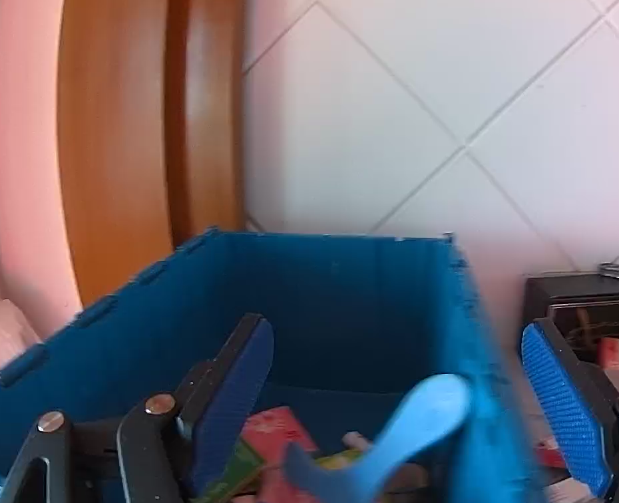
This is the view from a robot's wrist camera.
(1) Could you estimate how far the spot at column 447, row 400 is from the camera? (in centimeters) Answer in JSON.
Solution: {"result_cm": 29.1}
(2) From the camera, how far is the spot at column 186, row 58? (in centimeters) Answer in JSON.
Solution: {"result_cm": 64.8}
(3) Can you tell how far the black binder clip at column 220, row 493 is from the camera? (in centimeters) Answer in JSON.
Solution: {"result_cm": null}
